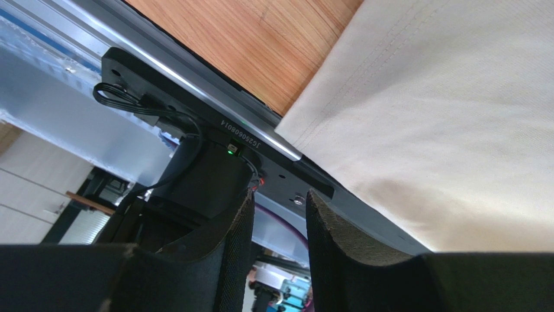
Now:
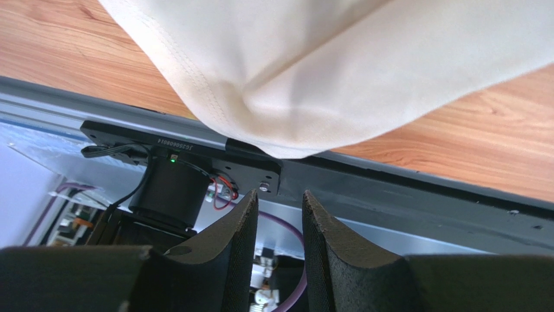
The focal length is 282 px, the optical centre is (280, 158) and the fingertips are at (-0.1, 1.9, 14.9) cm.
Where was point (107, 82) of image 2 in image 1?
[233, 44]
